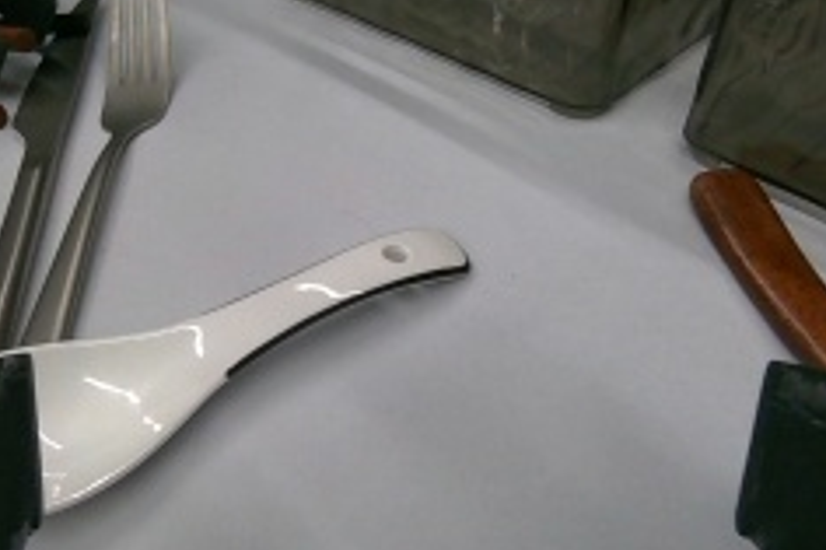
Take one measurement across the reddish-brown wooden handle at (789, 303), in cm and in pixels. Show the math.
Physical span ≈ 1.5 cm
Opposite edges: (766, 321), (820, 281)
Span in the image = √((820 − 766)² + (321 − 281)²) = 67 px
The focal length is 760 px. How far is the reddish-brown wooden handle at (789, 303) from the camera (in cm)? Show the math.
Depth = focal length × physical span ÷ span in the image = 760 × 1.5 ÷ 67 = 17.0 cm
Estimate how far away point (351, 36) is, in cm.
27.1
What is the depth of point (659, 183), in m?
0.20
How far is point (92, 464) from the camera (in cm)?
15.4
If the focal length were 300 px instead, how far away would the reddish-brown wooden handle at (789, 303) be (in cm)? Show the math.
Depth = focal length × physical span ÷ span in the image = 300 × 1.5 ÷ 67 = 6.7 cm
